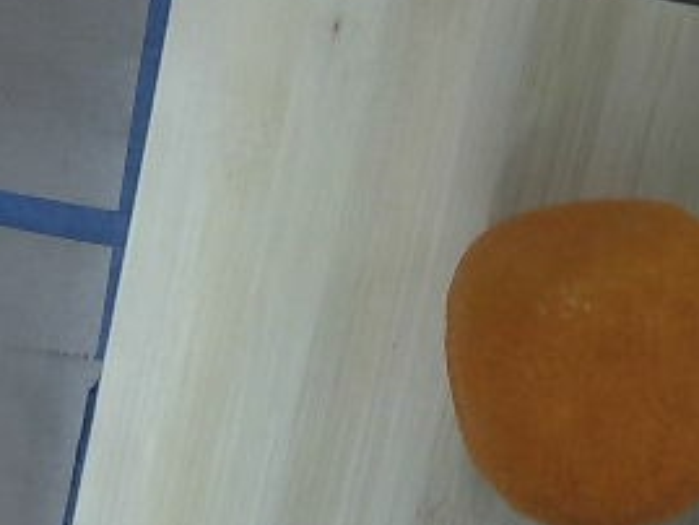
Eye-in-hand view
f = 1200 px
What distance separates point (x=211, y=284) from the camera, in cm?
29.9cm or so.
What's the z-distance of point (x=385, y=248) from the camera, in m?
It's 0.291m away.
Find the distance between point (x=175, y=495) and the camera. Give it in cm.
The depth is 31.3cm.
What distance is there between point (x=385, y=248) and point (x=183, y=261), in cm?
It comes to 5.0cm.
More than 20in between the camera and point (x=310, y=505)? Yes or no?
no
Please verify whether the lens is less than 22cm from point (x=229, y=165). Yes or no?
no
